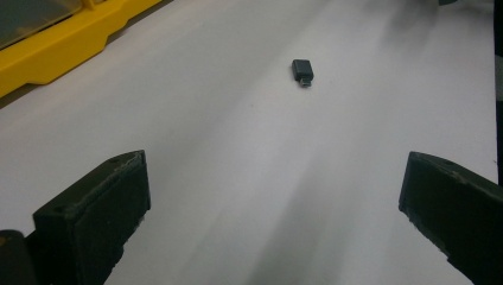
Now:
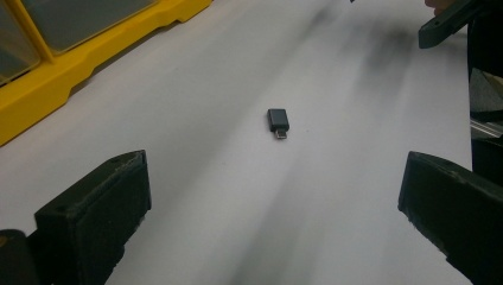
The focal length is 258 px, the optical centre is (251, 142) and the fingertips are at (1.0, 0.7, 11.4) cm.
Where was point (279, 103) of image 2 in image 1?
[304, 54]
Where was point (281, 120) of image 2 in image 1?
[306, 70]
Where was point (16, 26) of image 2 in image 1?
out of view
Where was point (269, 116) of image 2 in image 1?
[294, 66]
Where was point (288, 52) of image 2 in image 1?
[313, 11]
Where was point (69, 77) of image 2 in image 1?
[106, 25]
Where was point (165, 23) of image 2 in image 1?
out of view
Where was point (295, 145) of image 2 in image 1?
[319, 93]
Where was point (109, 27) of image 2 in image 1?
out of view
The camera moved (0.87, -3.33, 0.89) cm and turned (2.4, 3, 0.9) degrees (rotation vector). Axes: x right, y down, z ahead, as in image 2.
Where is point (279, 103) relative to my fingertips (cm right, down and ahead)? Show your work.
Match in image 1: (304, 54)
Lens distortion: small
With the camera's turn undone = (304, 54) rotated by (-2.4, -3, -0.9) degrees = (288, 66)
Disparity in y = 66 - 103 = -37 px
Pixels from centre = 66 - 142 = -76 px
Depth = (focal length · move down - pixels from centre · move ahead) / disparity = (258 · (-3.33) - (-76) · 0.89) / (-37) = (-859.14 - (-67.64)) / (-37) = -791.5 / (-37) = 21.4 cm
Right of the camera = (x - centre x) · depth / focal length = (279 - 251) · 21.4 / 258 = 2.3 cm
Down from the camera = (y - centre y) · depth / focal length = (103 - 142) · 21.4 / 258 = -3.2 cm
From the fingertips = (right, down, depth) - fingertips = (2.3, -3.2, 21.4) - (1.0, 0.7, 11.4) = (1.3, -3.9, 10.0) cm
Would the fingertips close on that exact spot? no
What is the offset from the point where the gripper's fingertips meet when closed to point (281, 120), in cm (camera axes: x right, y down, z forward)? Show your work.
Match in image 1: (306, 70)
Lens distortion: small
With the camera's turn undone = (306, 70) rotated by (-2.4, -3, -0.9) degrees = (290, 81)
Disparity in y = 81 - 120 = -39 px
Pixels from centre = 81 - 142 = -61 px
Depth = (focal length · move down - pixels from centre · move ahead) / disparity = (258 · (-3.33) - (-61) · 0.89) / (-39) = (-859.14 - (-54.29)) / (-39) = -804.85 / (-39) = 20.6 cm
Right of the camera = (x - centre x) · depth / focal length = (281 - 251) · 20.6 / 258 = 2.4 cm
Down from the camera = (y - centre y) · depth / focal length = (120 - 142) · 20.6 / 258 = -1.8 cm
From the fingertips = (right, down, depth) - fingertips = (2.4, -1.8, 20.6) - (1.0, 0.7, 11.4) = (1.4, -2.5, 9.2) cm
Would the fingertips close on that exact spot? no
